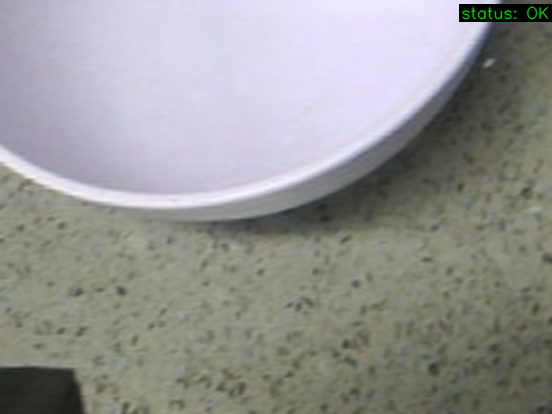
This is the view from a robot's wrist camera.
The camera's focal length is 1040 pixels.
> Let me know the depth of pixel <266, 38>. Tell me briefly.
The distance from the camera to pixel <266, 38> is 10 in.
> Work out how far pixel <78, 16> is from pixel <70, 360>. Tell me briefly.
The distance from pixel <78, 16> to pixel <70, 360> is 3 in.
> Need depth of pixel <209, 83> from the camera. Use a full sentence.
From the viewpoint of this photo, pixel <209, 83> is 10 in away.
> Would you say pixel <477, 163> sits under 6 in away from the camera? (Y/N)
N.
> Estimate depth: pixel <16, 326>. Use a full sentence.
In this image, the depth of pixel <16, 326> is roughly 10 in.
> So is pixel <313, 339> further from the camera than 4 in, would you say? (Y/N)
Y.
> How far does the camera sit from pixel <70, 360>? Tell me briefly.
From the lens, pixel <70, 360> is about 10 in away.
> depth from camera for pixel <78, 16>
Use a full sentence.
From the look of it, pixel <78, 16> is 10 in from the camera.
